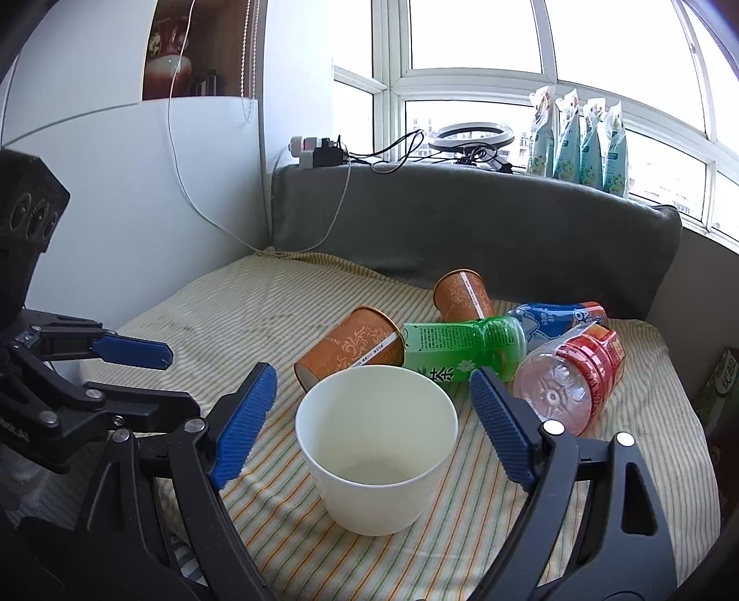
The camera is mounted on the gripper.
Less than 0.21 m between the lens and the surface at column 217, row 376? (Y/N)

N

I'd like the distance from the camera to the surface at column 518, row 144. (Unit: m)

0.989 m

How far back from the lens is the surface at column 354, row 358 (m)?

0.229 m

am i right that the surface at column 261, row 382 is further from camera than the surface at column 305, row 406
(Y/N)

N

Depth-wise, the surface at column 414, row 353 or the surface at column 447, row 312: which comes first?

The surface at column 414, row 353

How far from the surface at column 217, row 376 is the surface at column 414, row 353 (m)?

0.213 m

